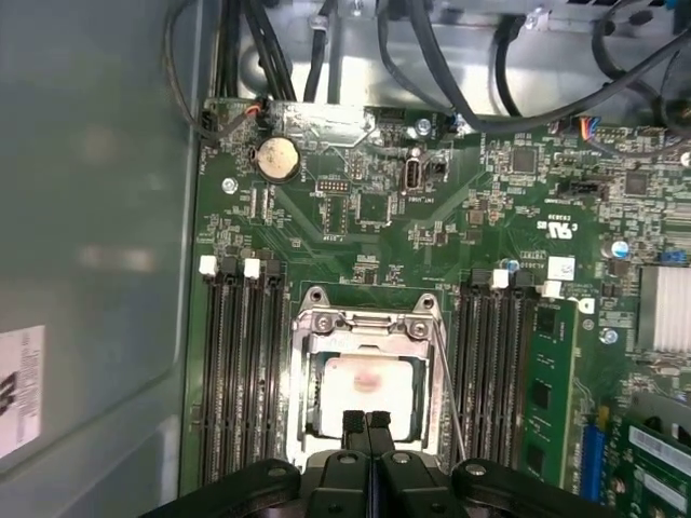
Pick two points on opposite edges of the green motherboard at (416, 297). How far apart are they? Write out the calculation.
Physical span ≈ 22.5 cm
Edge pixels: (191, 297), (639, 297)
Span in the image = 639 − 191 = 448 px
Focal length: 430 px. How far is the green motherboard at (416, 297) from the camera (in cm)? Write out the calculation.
Depth = focal length × physical span / span in the image = 430 × 22.5 / 448 = 21.6 cm
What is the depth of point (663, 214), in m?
0.215
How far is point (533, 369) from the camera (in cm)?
20.3
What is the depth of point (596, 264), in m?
0.215
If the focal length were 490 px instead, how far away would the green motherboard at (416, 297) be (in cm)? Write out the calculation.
Depth = focal length × physical span / span in the image = 490 × 22.5 / 448 = 24.6 cm
